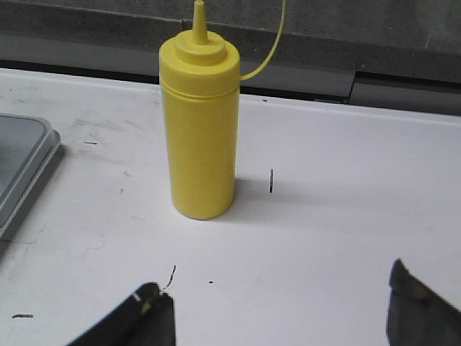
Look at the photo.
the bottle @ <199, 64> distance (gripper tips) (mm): 235
